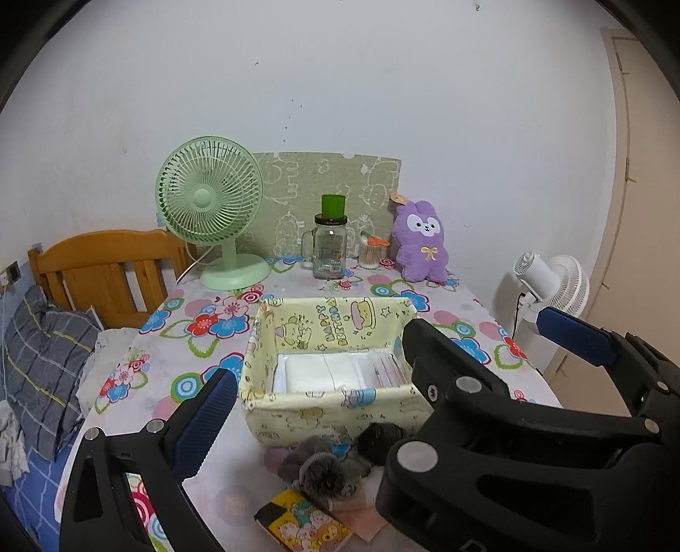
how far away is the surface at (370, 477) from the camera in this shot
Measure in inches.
8.0
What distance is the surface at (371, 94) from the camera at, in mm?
510
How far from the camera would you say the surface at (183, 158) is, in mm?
352
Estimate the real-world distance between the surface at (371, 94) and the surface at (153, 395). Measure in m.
0.761
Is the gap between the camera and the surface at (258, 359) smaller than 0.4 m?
yes
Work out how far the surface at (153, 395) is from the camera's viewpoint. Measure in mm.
274
